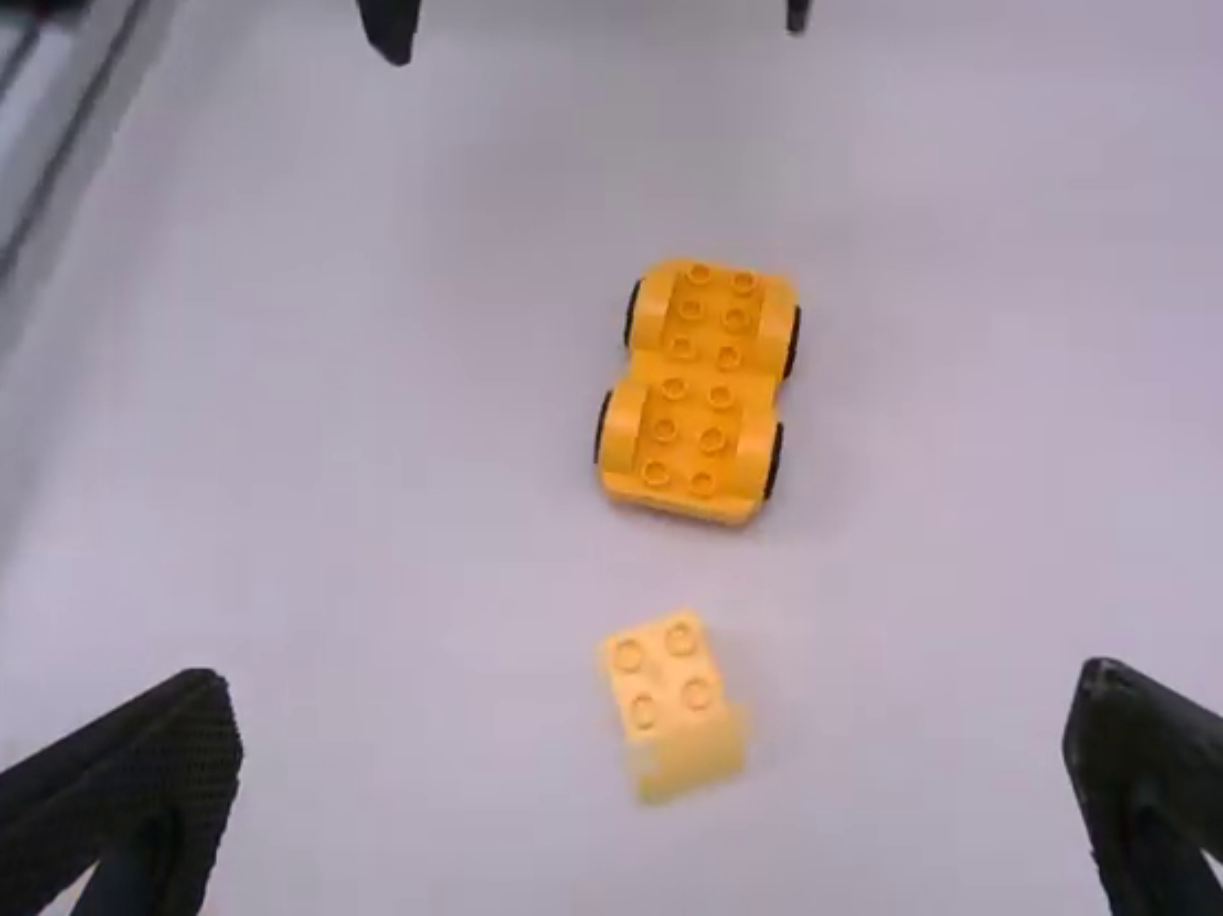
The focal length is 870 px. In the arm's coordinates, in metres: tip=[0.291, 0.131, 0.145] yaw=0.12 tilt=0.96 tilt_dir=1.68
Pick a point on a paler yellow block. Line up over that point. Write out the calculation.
Paler yellow block: at (687, 733)
Where the gripper would land: (642, 813)
Offset right in the picture ≈ 0.013 m
Offset up in the picture ≈ 0.021 m
Picture right, in the arm's axes = (cos(yaw), sin(yaw)) = (cos(0.12), sin(0.12)) = (0.993, 0.120)
Picture up, in the arm's axes = (-sin(yaw), cos(yaw)) = (-0.120, 0.993)
Move = offset right × picture right + offset up × picture up = 0.013 × (0.993, 0.120) + 0.021 × (-0.120, 0.993) = (0.010, 0.022) m
Target = tip + move = (0.291, 0.131) + (0.010, 0.022) = (0.301, 0.153) m
Length of the move = √(0.010² + 0.022²) = 0.024 m
Lined up before the move (within 0.02 m)? 0.024 ≥ 0.02, so no
